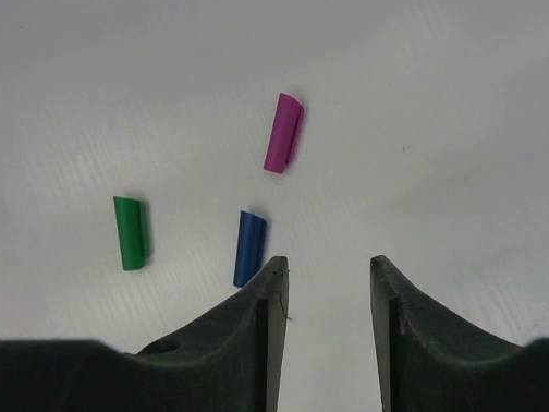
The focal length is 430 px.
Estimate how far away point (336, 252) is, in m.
0.238
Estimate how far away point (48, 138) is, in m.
0.244
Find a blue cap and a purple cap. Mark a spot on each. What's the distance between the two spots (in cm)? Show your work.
Blue cap: pixel (248, 247), depth ≈ 23.2 cm
Purple cap: pixel (283, 133), depth ≈ 22.8 cm
Offset in the image plane ≈ 6.4 cm
Depth offset = 23.2 − 22.8 = 0.4 cm
Distance = √(offset in the image plane² + depth offset²) = √(6.4² + 0.4²) = 6.4 cm
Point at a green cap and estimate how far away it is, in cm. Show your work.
Location: (130, 232)
Edges: (128, 198), (137, 269)
Size in pixels = √((137 − 128)² + (269 − 198)²) = 72 px
True size ≈ 4.0 cm
Distance from the camera = focal length × true size ÷ size in pixels = 430 × 4.0 ÷ 72 = 23.9 cm
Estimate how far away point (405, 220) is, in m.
0.235
